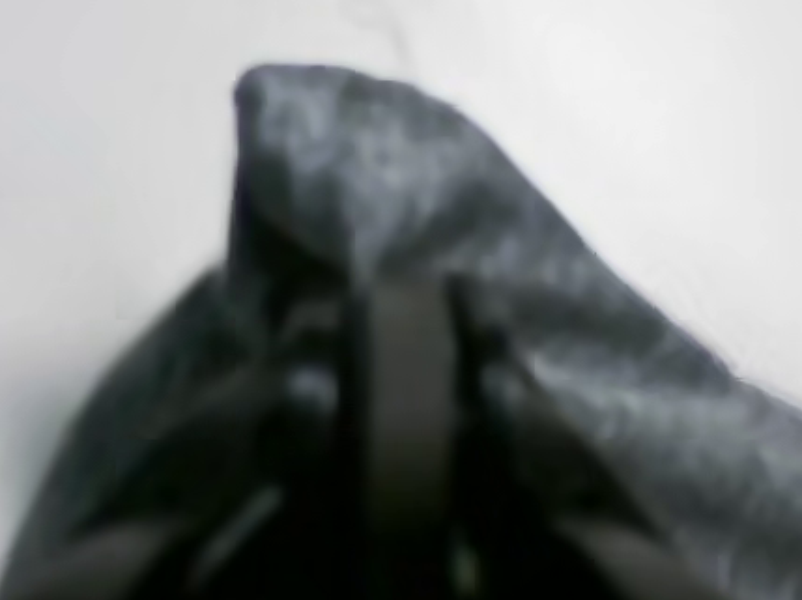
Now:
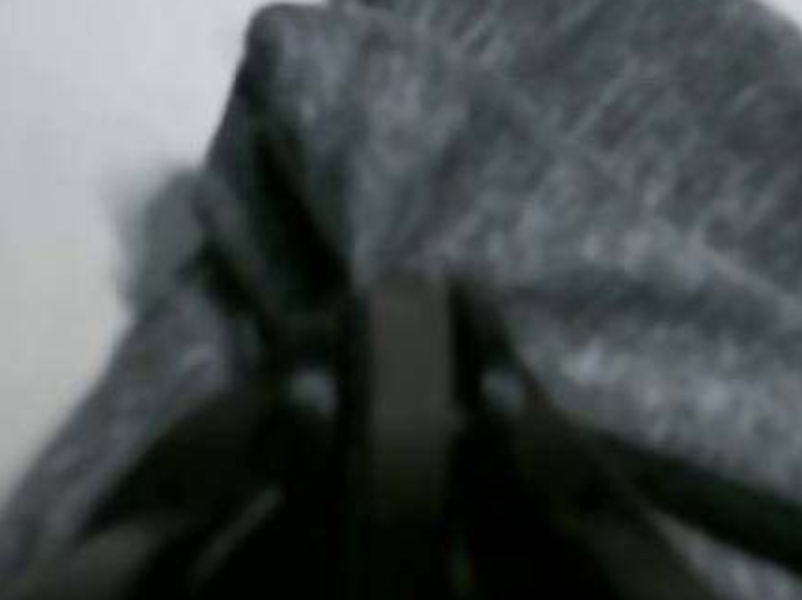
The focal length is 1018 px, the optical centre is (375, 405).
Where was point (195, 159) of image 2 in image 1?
out of view
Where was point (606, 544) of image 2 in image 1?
on the gripper
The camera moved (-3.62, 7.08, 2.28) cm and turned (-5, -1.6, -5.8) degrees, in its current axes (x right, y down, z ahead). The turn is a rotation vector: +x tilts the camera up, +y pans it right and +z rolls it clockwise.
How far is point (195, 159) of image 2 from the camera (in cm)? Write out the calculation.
Match in image 1: out of view, so can't triangulate
Depth by eye ~ 14.5 cm
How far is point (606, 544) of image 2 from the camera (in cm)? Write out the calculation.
Match in image 1: it moves with the camera, so can't triangulate
Depth by eye ~ 8.0 cm
